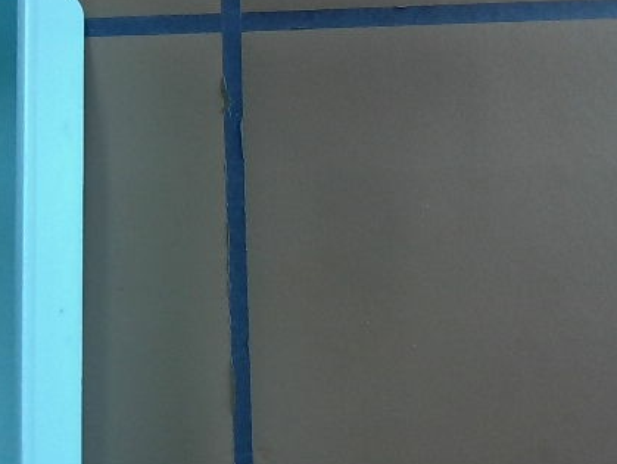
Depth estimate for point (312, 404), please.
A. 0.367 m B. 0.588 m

A. 0.367 m

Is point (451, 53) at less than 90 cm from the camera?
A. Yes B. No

A. Yes

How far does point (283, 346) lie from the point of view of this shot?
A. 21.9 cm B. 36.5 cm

B. 36.5 cm

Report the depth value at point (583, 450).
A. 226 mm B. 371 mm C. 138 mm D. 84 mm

B. 371 mm

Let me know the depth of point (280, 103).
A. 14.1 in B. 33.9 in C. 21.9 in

A. 14.1 in

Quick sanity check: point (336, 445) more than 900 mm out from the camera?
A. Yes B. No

B. No

